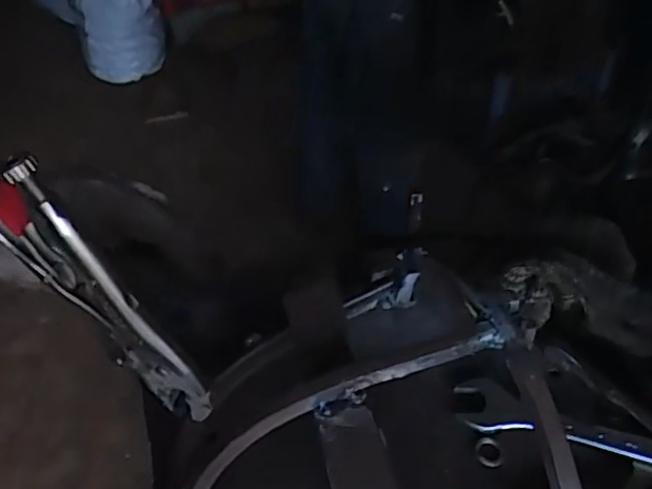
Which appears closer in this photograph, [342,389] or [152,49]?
[342,389]

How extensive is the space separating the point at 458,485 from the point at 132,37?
2.211 m

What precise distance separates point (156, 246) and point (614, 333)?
0.307 meters

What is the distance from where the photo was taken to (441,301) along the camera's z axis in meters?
0.488

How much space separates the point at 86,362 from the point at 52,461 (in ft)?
0.752

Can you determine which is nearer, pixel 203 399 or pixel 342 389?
pixel 342 389

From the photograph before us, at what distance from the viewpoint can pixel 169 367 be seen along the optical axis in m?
0.352

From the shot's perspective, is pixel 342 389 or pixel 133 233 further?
pixel 133 233

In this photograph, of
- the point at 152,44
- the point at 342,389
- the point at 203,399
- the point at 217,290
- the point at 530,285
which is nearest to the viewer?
the point at 342,389

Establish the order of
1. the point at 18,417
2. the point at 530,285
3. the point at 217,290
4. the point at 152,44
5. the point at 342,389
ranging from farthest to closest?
1. the point at 152,44
2. the point at 18,417
3. the point at 217,290
4. the point at 530,285
5. the point at 342,389

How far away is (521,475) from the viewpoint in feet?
1.241

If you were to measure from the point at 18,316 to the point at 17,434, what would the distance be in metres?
0.285

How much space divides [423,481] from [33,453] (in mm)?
1211

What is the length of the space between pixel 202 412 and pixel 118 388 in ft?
3.804

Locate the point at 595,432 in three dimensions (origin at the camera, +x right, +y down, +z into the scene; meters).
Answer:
(0.166, 0.116, 0.389)

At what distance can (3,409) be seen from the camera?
142.8cm

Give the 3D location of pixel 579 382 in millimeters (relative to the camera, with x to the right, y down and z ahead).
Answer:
(173, 94, 430)

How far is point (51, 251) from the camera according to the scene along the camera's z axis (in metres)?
0.319

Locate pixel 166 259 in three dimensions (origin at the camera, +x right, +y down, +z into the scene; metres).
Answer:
(-0.109, 0.010, 0.451)

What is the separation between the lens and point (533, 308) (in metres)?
0.429

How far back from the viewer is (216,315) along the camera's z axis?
48.1cm

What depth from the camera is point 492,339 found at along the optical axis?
30.6 cm

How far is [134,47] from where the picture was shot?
2.302 metres
